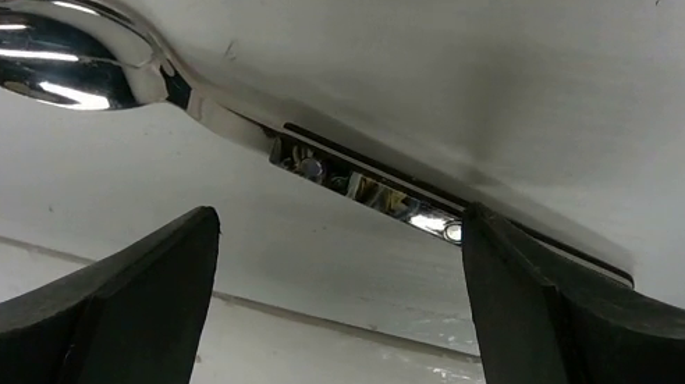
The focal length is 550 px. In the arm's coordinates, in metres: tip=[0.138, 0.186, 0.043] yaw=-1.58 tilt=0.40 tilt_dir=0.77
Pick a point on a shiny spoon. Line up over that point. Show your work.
Shiny spoon: pixel (42, 57)
Spot straight below the gripper: (353, 185)
Gap right in the picture ≈ -0.081 m
Gap up in the picture ≈ 0.038 m
Picture right, in the arm's axes = (cos(yaw), sin(yaw)) = (cos(-1.58), sin(-1.58)) = (-0.009, -1.000)
Picture up, in the arm's axes = (-sin(yaw), cos(yaw)) = (1.000, -0.009)
Move = gap right × picture right + gap up × picture up = -0.081 × (-0.009, -1.000) + 0.038 × (1.000, -0.009) = (0.039, 0.081) m
Target = tip + move = (0.138, 0.186) + (0.039, 0.081) = (0.177, 0.267) m
Length of the move = √(0.039² + 0.081²) = 0.090 m
Lined up before moving (within 0.02 m)? 0.090 ≥ 0.02, so no
